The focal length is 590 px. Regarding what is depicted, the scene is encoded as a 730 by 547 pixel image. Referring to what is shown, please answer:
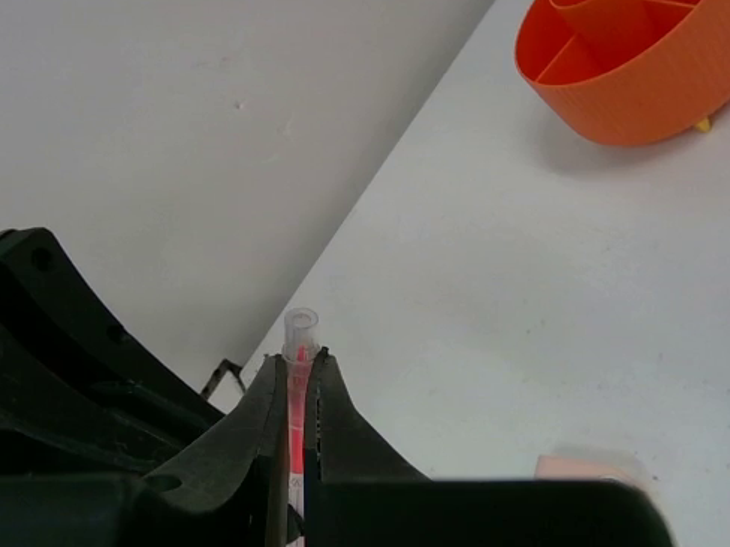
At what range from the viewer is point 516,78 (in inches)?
23.61

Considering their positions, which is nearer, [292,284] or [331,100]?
[331,100]

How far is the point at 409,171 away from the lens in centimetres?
66.3

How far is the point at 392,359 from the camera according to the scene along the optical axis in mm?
541

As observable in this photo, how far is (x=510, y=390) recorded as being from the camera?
0.435 metres

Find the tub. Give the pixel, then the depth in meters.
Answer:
(660, 87), 0.382 meters

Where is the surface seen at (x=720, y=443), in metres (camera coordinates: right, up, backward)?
(0.191, -0.091, -0.325)

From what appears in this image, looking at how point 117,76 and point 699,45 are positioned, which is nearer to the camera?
point 699,45

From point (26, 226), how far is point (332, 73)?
374 mm

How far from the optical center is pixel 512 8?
663mm

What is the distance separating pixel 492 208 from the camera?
53.8 cm

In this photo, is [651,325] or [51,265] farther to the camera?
[651,325]

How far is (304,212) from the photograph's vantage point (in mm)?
725

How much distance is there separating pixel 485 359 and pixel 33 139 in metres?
0.485

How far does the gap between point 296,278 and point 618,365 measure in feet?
1.461

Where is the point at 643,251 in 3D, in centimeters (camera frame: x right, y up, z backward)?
(18.8, 1.4, -41.1)

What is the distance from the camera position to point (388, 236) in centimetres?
63.6

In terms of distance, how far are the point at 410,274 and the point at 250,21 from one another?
12.52 inches
